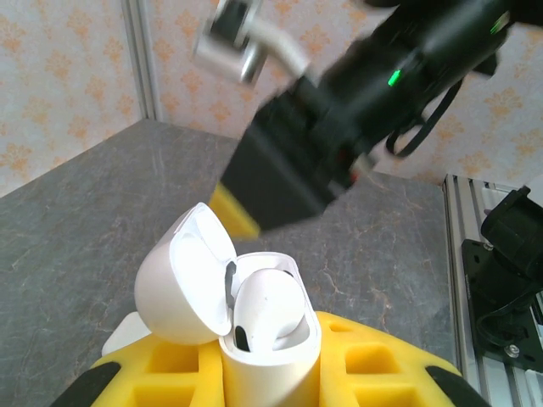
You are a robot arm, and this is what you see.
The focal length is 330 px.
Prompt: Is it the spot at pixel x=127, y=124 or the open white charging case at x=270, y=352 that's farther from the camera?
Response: The spot at pixel x=127, y=124

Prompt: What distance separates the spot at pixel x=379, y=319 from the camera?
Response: 403 millimeters

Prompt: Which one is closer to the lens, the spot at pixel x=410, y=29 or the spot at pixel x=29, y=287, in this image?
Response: The spot at pixel x=410, y=29

